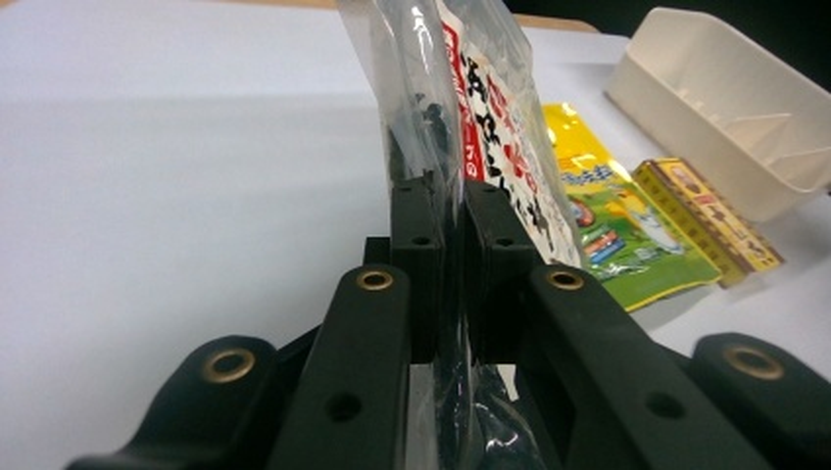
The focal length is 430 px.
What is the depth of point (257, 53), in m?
0.322
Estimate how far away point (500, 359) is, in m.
0.091
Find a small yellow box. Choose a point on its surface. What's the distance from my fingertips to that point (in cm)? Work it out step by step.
Where the fingertips would meet: pixel (433, 216), depth ≈ 10.8 cm
Small yellow box: pixel (737, 249), depth ≈ 32.3 cm
Ahead = object depth - fingertip depth = 32.3 - 10.8 = 21.5 cm
Right of the fingertips ≈ 24.2 cm
Down from the fingertips ≈ 1.6 cm
Total distance = sqrt(ahead^2 + right^2 + down^2) = sqrt(21.5^2 + 24.2^2 + 1.6^2) = 32.4 cm
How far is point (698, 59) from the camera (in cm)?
50.5
